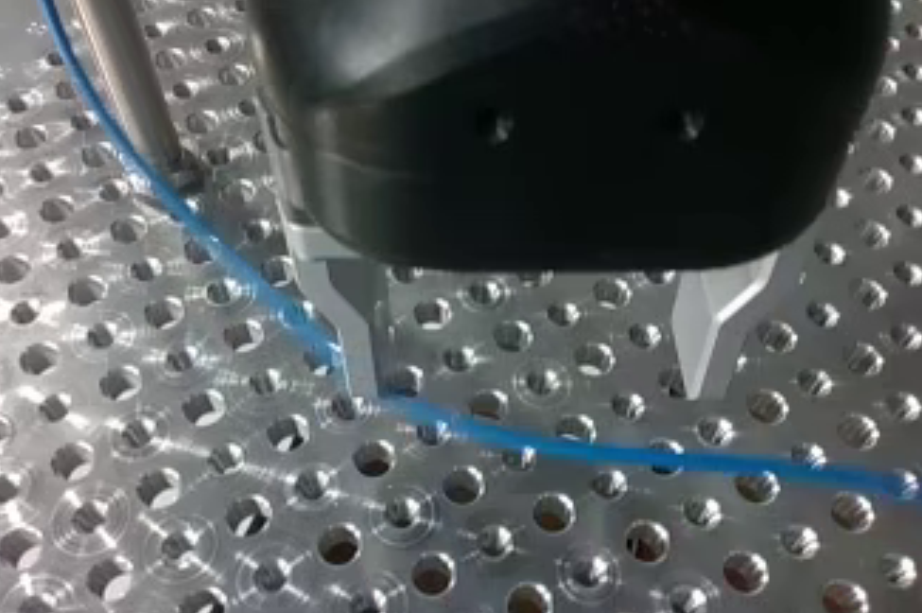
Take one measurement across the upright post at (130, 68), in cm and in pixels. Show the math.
Actual span ≈ 1.0 cm
Endpoints: (104, 77), (147, 63)
Span in pixels = √((147 - 104)² + (77 - 63)²) = 45 px
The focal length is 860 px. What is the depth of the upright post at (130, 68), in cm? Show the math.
Depth = focal length · actual span / span in pixels = 860 · 1.0 / 45 = 19.1 cm
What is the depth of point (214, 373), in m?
0.198
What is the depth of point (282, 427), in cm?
19.3
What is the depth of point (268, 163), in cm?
23.2
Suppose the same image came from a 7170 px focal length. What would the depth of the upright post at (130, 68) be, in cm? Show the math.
Depth = focal length · actual span / span in pixels = 7170 · 1.0 / 45 = 159.3 cm
